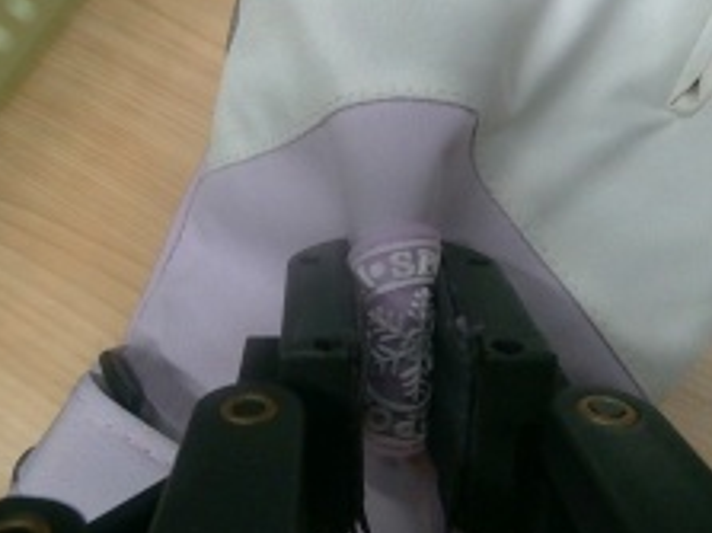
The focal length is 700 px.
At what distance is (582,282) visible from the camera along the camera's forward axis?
12.0 cm

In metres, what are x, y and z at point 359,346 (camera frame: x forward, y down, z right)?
(0.080, 0.009, 0.000)

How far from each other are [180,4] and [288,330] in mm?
238

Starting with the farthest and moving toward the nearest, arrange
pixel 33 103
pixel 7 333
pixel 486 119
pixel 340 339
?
pixel 33 103
pixel 7 333
pixel 486 119
pixel 340 339

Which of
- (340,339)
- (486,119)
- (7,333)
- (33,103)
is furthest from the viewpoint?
(33,103)

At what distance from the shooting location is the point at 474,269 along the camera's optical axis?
0.320 feet

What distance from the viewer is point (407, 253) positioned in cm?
9.9

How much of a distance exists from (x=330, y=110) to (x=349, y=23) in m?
0.012

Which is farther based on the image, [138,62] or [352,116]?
[138,62]

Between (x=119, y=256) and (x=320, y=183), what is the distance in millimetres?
155

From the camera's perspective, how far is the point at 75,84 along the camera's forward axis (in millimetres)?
272

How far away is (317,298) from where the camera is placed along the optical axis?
0.089 metres

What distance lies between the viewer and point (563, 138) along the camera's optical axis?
0.383 feet

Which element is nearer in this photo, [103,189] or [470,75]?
[470,75]

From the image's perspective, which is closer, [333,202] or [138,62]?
[333,202]

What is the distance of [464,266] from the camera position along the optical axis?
0.098 metres

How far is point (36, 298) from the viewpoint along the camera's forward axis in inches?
9.54

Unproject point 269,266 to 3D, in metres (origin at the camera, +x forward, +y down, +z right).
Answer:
(0.119, 0.000, -0.015)

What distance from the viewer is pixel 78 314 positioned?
0.238 m

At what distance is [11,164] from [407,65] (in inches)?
8.58

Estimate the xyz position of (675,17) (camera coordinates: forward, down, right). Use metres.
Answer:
(0.108, -0.038, 0.048)

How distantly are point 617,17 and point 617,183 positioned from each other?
2.6 centimetres

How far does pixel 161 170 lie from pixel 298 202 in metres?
0.156
